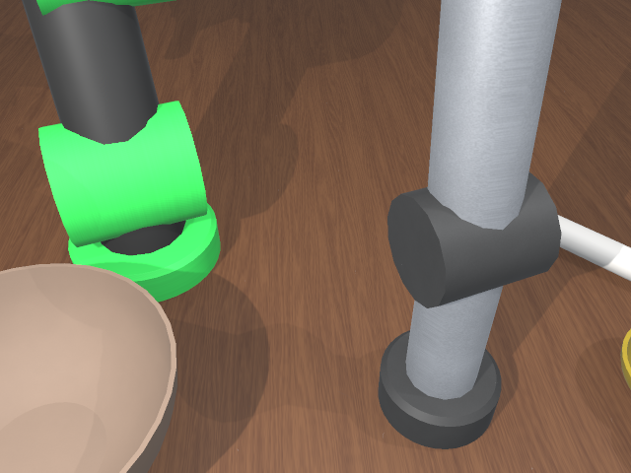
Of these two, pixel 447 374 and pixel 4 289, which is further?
pixel 4 289

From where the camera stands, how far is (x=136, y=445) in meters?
0.356

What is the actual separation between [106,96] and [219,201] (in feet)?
0.630

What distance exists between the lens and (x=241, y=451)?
368 mm

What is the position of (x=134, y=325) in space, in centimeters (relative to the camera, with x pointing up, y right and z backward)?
(-6.1, -12.4, -38.7)

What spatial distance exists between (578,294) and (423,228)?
0.262 metres

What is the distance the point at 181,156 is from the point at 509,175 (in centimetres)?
25.1

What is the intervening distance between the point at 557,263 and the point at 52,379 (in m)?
0.416

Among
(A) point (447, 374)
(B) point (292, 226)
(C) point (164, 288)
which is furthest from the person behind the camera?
(B) point (292, 226)

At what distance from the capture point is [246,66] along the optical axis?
81.1cm

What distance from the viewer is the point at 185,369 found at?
1.370 feet

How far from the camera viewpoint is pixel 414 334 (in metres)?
0.340

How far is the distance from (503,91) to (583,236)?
30.7 centimetres

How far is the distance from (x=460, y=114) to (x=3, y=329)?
0.340 metres

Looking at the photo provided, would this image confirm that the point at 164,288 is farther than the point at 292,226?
No

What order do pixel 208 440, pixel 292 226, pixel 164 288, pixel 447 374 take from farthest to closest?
pixel 292 226, pixel 164 288, pixel 208 440, pixel 447 374

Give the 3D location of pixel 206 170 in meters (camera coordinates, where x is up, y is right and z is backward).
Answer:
(0.071, -0.118, -0.613)

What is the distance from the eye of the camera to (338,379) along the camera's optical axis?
1.339 ft

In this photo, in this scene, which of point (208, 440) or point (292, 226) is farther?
point (292, 226)

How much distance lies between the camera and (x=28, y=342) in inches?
15.77

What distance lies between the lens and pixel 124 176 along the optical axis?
0.406 metres

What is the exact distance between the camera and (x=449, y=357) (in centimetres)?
32.7

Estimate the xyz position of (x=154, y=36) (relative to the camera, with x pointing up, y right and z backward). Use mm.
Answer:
(317, -256, -900)
